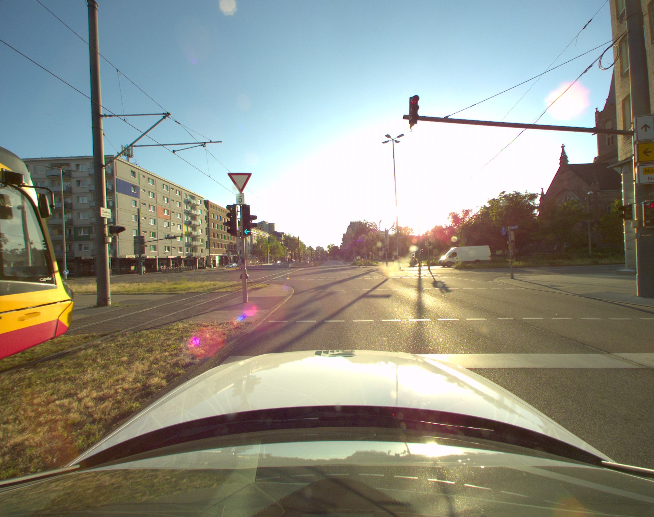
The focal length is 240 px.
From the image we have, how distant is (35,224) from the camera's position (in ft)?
12.8

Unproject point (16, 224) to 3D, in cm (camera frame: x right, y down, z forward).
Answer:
(-495, -50, 384)

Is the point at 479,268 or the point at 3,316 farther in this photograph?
the point at 479,268

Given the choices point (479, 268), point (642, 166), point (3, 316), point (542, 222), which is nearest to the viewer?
point (3, 316)

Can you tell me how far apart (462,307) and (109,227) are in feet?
40.6

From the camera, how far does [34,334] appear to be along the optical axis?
3723mm

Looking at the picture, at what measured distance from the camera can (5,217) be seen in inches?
143

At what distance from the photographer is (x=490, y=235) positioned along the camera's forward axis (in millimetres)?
55039

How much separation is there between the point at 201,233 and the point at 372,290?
7183 cm

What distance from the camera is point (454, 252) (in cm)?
3442

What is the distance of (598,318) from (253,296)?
10.5 m

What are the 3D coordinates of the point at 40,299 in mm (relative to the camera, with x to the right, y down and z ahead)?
(-4568, 650, 3838)

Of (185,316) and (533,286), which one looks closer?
(185,316)

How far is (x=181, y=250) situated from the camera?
6117cm

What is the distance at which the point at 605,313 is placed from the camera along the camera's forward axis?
6.39m

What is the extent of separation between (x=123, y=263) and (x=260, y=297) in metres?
59.8

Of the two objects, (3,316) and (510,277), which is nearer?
(3,316)

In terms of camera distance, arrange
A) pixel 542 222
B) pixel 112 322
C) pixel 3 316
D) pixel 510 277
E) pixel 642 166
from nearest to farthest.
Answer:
pixel 3 316 < pixel 112 322 < pixel 642 166 < pixel 510 277 < pixel 542 222

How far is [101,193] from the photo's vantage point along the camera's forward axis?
8961mm

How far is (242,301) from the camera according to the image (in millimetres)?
9093

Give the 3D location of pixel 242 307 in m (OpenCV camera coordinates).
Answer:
(-2.90, 1.61, 7.94)

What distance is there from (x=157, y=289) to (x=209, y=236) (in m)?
68.6

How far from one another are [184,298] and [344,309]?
7619mm
